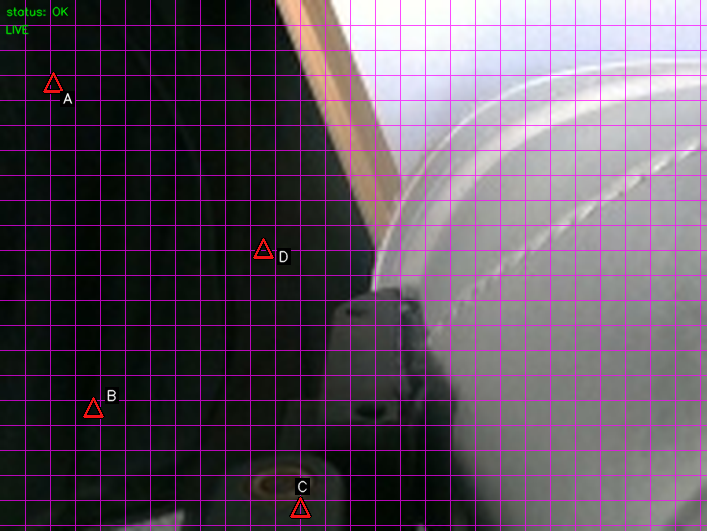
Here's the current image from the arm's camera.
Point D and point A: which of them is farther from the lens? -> point D
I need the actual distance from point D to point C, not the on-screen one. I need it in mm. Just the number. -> 192
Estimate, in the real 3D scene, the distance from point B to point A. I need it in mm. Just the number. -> 102
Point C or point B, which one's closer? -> point C
